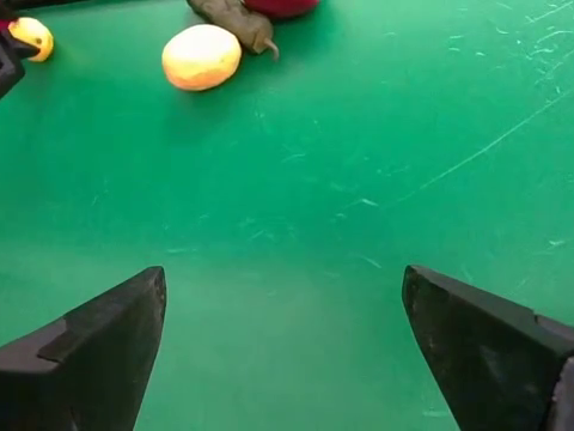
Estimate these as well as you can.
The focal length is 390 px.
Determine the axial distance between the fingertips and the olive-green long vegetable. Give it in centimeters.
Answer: Only counting the approach direction, the olive-green long vegetable is forward of the fingertip plane by 31.7 centimetres.
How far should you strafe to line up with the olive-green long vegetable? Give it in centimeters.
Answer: The side offset from the fingertips to the olive-green long vegetable works out to 1.0 centimetres left.
